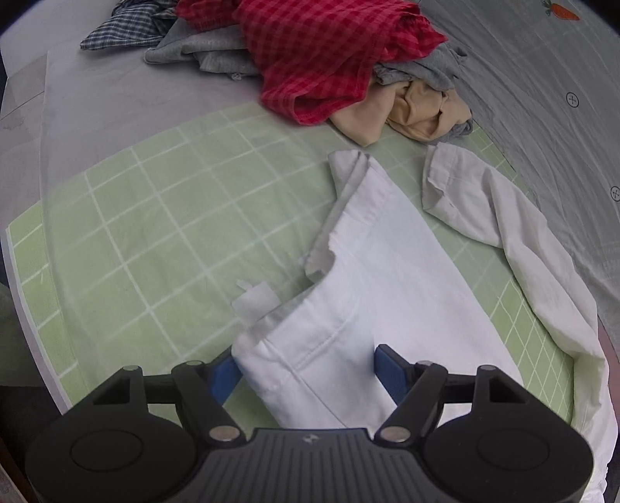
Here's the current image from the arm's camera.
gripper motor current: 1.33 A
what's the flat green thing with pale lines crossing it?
it looks like a mat with a grid pattern on it.
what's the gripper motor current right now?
1.33 A
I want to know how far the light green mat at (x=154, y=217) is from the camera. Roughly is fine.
about 18cm
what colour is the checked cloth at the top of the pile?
it's red with darker check lines.
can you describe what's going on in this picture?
a black two-fingered gripper is over a white piece of clothing on a green gridded surface, with a pile of other clothes and fabric behind it.
